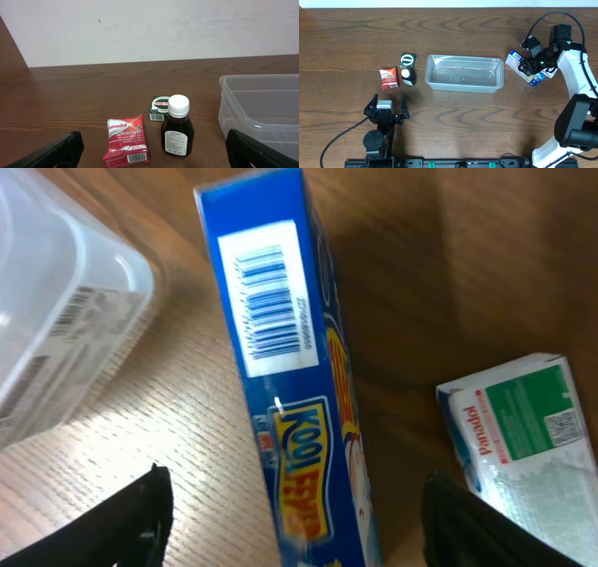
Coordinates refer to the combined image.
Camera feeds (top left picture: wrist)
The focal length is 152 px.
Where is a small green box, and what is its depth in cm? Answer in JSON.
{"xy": [161, 107], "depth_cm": 33.1}
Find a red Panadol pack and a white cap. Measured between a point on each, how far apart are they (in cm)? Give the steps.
Red Panadol pack: pixel (126, 140), depth ≈ 25.1 cm
White cap: pixel (178, 105), depth ≈ 20.7 cm
Difference in the image plane ≈ 10.0 cm
Depth difference = 25.1 − 20.7 = 4.4 cm
Straight-line distance = √(difference in the image plane² + depth difference²) = √(10.0² + 4.4²) = 10.9 cm
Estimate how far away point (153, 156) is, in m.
0.263
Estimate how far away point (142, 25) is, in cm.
54.8
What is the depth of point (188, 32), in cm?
55.7
